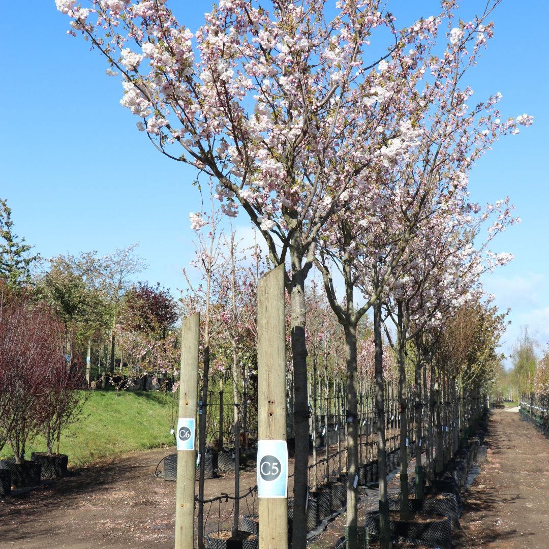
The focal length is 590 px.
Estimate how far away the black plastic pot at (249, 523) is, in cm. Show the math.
Endpoints: (254, 514), (254, 534)
Real size ≈ 29.4 cm
Size in the image = 534 - 514 = 20 px
Distance = focal length * real size / size in the image = 590 * 29.4 / 20 = 867.3 cm
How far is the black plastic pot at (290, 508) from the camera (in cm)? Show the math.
Endpoints: (290, 497), (290, 519)
Real size ≈ 35.7 cm
Size in the image = 519 - 497 = 22 px
Distance = focal length * real size / size in the image = 590 * 35.7 / 22 = 957.4 cm
